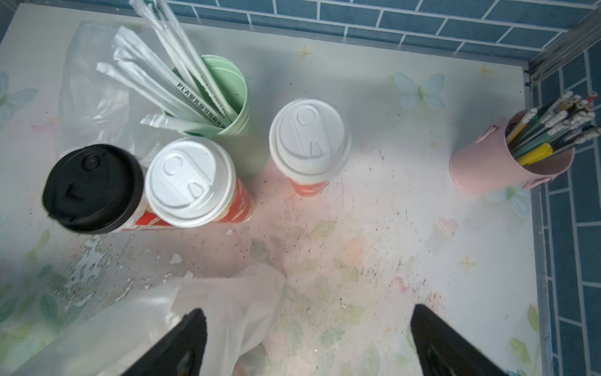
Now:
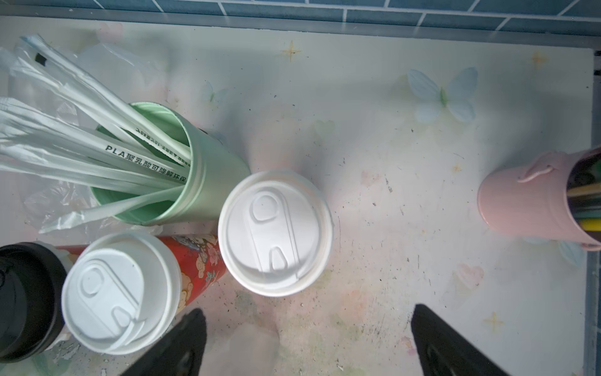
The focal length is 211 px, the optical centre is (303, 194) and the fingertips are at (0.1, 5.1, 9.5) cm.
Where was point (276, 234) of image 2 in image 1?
[315, 133]
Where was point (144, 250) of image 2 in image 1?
[213, 148]
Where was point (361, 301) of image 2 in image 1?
[361, 247]
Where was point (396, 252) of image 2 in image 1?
[388, 207]
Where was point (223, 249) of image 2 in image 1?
[274, 144]
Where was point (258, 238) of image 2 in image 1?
[301, 135]
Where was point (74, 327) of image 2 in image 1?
[154, 198]
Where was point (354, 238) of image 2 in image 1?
[355, 195]
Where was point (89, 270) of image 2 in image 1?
[171, 157]
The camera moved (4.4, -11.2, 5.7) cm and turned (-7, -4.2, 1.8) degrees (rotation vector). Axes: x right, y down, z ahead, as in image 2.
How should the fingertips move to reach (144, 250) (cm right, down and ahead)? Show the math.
Match in image 1: (213, 148)
Lens distortion: small
Without the rotation = (213, 148) rotated by (7, 4.2, -1.8) degrees = (226, 125)
Disparity in y = 125 - 250 = -125 px
Pixels from centre = 125 - 194 = -69 px
Depth = (focal length · move down - pixels from centre · move ahead) / disparity = (211 · (-11.2) - (-69) · 5.7) / (-125) = (-2363.2 - (-393.3)) / (-125) = -1969.9 / (-125) = 15.8 cm
Right of the camera ≈ -12.0 cm
Down from the camera ≈ 3.9 cm
Offset = (right, down, depth) - fingertips = (-12.0, 3.9, 15.8) - (0.1, 5.1, 9.5) = (-12.1, -1.2, 6.3) cm
Between the fingers? no
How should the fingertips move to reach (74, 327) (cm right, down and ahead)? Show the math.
Match in image 1: (154, 198)
Lens distortion: small
Without the rotation = (154, 198) rotated by (7, 4.2, -1.8) degrees = (175, 177)
Disparity in y = 177 - 327 = -150 px
Pixels from centre = 177 - 194 = -17 px
Depth = (focal length · move down - pixels from centre · move ahead) / disparity = (211 · (-11.2) - (-17) · 5.7) / (-150) = (-2363.2 - (-96.9)) / (-150) = -2266.3 / (-150) = 15.1 cm
Right of the camera ≈ -16.5 cm
Down from the camera ≈ 8.8 cm
Offset = (right, down, depth) - fingertips = (-16.5, 8.8, 15.1) - (0.1, 5.1, 9.5) = (-16.6, 3.7, 5.6) cm
Between the fingers? no
